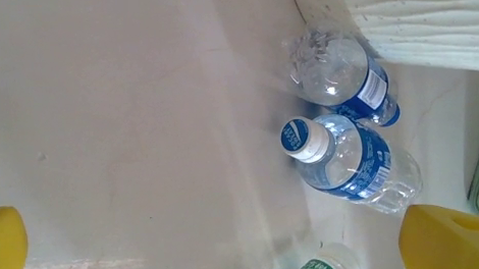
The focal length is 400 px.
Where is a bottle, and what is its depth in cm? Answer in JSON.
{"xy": [343, 157], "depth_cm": 29.6}
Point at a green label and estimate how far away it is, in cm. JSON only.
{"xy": [314, 267], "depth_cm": 31.8}
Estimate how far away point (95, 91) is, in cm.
22.9
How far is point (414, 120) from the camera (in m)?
0.481
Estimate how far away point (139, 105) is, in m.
0.247
